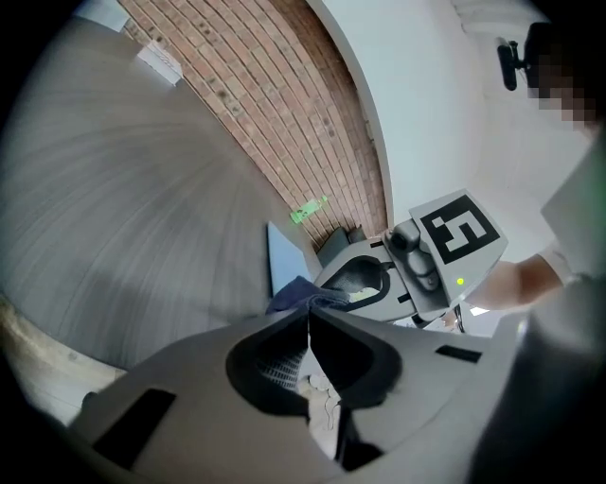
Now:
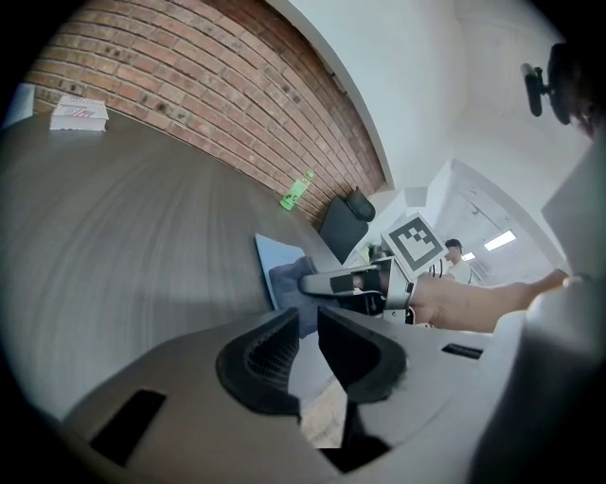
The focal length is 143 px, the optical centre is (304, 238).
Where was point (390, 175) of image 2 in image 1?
[393, 222]
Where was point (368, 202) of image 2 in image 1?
hidden
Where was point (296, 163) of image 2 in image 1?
[314, 186]
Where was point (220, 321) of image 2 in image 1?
[225, 259]
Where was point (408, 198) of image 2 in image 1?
hidden
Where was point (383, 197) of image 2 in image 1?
hidden
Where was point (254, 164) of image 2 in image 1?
[278, 175]
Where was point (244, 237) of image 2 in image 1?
[259, 219]
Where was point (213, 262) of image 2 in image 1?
[233, 218]
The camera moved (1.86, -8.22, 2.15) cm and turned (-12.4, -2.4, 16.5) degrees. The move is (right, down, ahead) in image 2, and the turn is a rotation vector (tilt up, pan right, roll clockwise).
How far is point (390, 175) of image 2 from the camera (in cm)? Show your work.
Same point in image 1: (393, 222)
Lens distortion: too large to triangulate
Estimated depth ≈ 99.8 cm
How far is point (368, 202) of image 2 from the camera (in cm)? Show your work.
Same point in image 1: hidden, so can't triangulate
Estimated depth ≈ 110.2 cm
